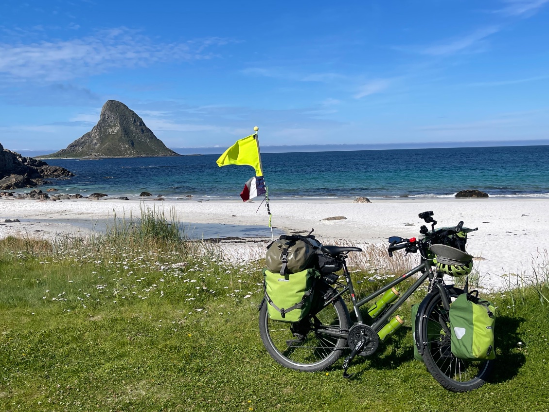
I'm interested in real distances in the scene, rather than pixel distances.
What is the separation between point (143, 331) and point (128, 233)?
632 cm

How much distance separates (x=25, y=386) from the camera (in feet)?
15.3

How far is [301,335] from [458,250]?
1.87 metres

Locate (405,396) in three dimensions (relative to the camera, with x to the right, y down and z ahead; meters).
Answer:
(1.30, 1.89, 4.34)

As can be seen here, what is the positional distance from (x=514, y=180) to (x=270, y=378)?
52.0 meters

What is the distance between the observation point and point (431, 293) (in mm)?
4266

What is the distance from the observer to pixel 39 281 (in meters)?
8.22

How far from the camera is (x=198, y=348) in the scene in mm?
5577

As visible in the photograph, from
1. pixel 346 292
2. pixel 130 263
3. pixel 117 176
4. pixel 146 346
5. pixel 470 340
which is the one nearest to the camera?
pixel 470 340

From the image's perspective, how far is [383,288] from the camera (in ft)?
14.9

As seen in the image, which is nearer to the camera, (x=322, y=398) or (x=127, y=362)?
(x=322, y=398)

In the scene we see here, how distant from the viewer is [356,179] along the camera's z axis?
56.3m

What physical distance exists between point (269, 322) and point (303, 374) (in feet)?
2.49

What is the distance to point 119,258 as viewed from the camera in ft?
32.0

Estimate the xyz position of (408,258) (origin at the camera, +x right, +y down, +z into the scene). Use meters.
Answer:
(3.26, 1.28, 10.63)

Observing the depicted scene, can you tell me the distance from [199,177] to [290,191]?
27280 millimetres

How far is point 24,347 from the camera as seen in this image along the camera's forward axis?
5647 millimetres

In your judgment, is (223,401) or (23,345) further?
(23,345)

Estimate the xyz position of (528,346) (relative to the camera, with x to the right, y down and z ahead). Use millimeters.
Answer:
(2888, 1600, 4982)

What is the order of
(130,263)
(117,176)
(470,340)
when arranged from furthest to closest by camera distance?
(117,176)
(130,263)
(470,340)

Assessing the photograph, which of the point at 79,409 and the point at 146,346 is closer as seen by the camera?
the point at 79,409

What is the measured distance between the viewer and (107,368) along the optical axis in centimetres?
505

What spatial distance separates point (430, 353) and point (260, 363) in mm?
1953
